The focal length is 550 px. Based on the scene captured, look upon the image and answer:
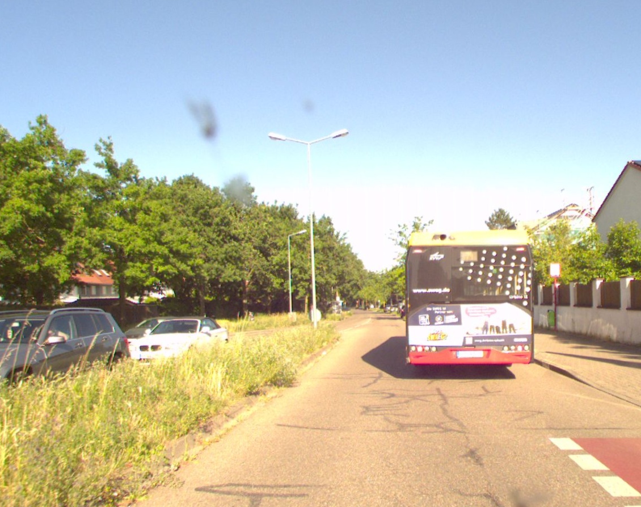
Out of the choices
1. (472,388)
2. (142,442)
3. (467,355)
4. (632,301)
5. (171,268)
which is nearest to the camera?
(142,442)

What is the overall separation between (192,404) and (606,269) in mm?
17214

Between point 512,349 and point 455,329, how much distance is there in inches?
46.3

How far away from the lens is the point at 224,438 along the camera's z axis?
6.48 metres

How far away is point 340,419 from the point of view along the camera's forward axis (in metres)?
7.39

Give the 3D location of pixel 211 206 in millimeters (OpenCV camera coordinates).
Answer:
(-9562, -4054, 52667)

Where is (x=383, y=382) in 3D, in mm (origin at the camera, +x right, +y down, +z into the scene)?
(1299, 2558, 10769)

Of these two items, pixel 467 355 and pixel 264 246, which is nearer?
pixel 467 355

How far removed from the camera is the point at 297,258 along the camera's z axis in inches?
2315

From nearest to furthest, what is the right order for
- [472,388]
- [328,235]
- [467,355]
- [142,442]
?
[142,442], [472,388], [467,355], [328,235]

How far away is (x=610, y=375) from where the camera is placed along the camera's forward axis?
34.2 feet

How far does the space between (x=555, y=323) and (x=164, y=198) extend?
30.5 metres

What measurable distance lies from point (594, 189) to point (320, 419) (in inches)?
2022

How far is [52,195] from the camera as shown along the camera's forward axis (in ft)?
92.7

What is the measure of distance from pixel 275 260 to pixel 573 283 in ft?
130

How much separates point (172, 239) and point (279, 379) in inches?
1180

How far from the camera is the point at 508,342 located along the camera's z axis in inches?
398

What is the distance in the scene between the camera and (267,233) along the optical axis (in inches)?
2427

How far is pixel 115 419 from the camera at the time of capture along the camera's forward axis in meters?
5.98

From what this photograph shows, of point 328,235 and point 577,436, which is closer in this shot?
point 577,436

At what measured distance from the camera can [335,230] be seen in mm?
56450

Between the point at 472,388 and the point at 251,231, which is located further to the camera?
the point at 251,231

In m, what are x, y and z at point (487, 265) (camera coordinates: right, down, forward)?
(3.25, 0.22, 10.29)
